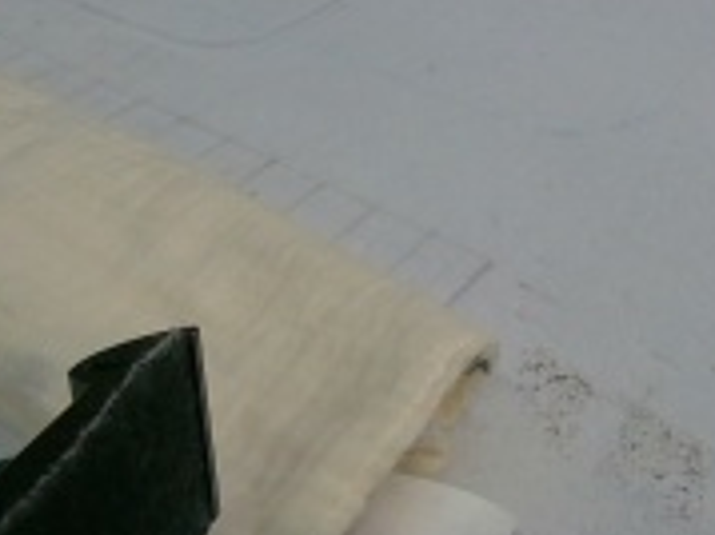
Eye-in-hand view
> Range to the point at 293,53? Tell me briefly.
It's 31.9 cm away.
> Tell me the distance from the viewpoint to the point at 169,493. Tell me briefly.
9.1 cm or so.
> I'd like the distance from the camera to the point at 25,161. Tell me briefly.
About 24.9 cm.
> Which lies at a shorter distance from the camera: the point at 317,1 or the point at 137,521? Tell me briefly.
Pretty sure it's the point at 137,521.
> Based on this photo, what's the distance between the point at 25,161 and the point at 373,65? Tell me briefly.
It's about 12.0 cm.
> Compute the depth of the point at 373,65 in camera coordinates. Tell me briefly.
Its depth is about 31.0 cm.
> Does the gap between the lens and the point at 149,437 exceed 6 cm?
yes
